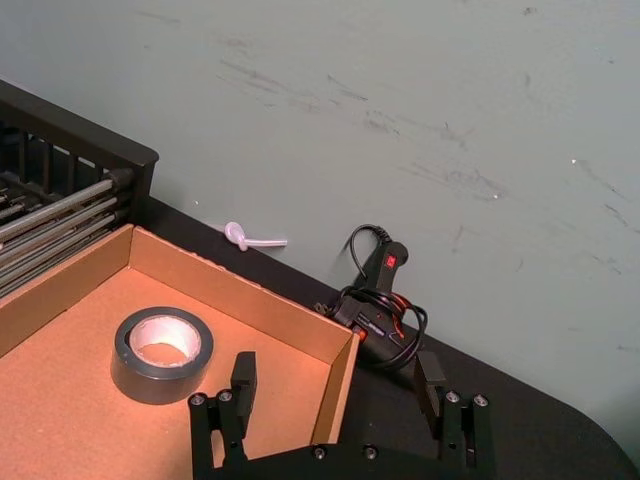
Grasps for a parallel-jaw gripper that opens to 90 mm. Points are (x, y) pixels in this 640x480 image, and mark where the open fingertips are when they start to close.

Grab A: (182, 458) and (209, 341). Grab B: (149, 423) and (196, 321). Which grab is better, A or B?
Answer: B

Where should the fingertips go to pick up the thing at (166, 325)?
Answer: [[93, 352], [223, 369]]

